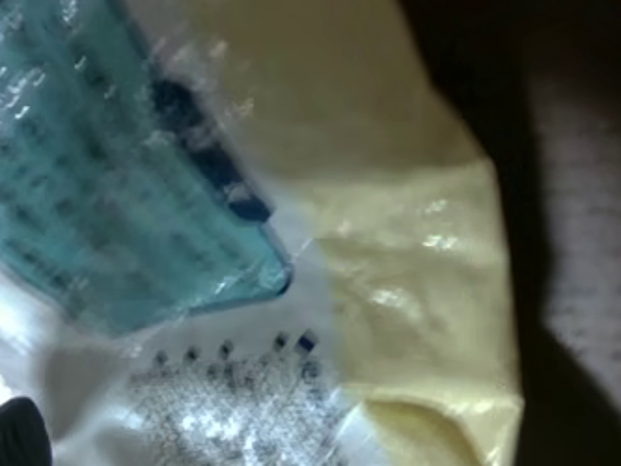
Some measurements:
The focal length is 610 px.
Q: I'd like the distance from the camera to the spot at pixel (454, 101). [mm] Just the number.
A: 91
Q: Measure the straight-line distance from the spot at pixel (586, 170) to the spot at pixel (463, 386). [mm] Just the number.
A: 37
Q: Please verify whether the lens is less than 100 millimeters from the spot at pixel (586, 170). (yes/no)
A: Yes.
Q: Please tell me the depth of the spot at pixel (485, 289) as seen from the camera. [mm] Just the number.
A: 86
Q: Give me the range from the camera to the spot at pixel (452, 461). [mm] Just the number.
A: 92
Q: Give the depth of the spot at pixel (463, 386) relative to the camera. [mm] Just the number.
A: 91
